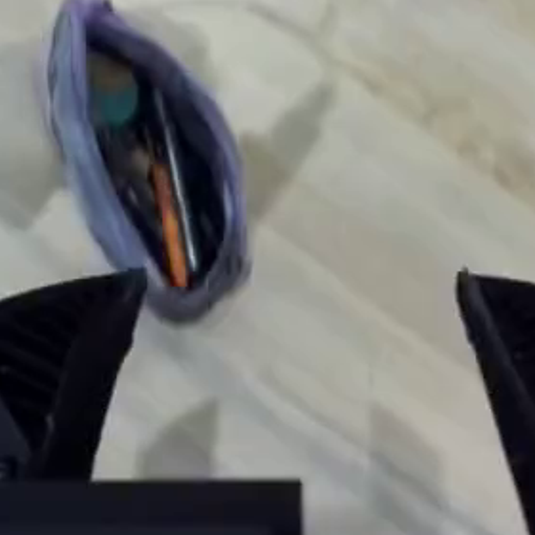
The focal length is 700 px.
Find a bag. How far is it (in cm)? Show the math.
Pixel: (96, 35)
Endpoints: (71, 187), (220, 113)
Size in the image = √((220 − 71)² + (187 − 113)²) = 166 px
Real size ≈ 10.0 cm
Depth = focal length × real size ÷ size in the image = 700 × 10.0 ÷ 166 = 42.2 cm
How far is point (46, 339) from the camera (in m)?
0.148
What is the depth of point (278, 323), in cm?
48.8
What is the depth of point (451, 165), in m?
0.542
